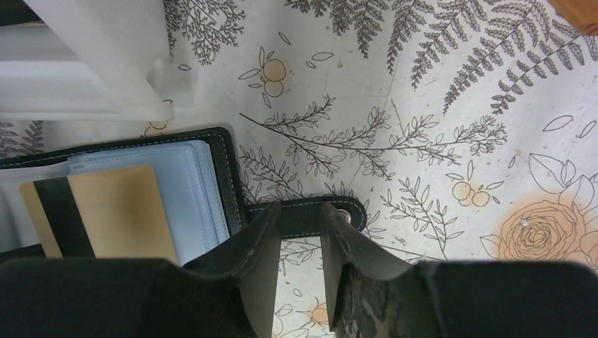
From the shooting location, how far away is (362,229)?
154mm

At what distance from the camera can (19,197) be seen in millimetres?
154

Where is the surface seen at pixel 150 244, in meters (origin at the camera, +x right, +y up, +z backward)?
(-0.075, -0.036, -0.149)

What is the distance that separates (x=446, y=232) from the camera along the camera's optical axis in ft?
0.502

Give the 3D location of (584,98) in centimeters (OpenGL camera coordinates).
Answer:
(12.2, 3.2, -13.1)

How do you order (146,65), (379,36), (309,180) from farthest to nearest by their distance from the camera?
(309,180) → (379,36) → (146,65)

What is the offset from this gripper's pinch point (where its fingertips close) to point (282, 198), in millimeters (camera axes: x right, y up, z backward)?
(-9, 5, -3)

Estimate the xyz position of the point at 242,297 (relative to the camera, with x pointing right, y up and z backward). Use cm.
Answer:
(-1.2, -2.4, -5.9)

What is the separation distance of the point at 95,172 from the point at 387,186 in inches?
5.34

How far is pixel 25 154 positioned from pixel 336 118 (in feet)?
0.521

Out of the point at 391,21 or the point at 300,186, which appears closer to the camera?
the point at 391,21

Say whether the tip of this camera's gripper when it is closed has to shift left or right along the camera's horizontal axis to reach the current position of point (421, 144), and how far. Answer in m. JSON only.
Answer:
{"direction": "right", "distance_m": 0.056}

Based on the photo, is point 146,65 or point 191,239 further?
point 191,239

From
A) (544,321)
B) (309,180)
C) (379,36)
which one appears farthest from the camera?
(309,180)

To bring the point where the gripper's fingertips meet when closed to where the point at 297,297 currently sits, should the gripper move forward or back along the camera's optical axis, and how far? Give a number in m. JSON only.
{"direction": "forward", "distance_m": 0.021}

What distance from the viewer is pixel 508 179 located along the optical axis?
0.470 feet

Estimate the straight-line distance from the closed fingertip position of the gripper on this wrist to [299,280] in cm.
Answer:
4.4

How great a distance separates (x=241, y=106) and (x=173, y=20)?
4.6 cm

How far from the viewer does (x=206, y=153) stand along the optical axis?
0.465 ft

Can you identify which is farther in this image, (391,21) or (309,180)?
(309,180)

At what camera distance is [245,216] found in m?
0.154

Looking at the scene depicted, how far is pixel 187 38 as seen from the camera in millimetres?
133

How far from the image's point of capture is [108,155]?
0.466 feet

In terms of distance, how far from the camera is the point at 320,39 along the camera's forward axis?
5.11 inches

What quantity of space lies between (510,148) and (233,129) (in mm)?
129

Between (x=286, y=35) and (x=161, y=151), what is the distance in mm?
77

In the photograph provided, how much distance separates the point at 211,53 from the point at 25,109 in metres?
0.072
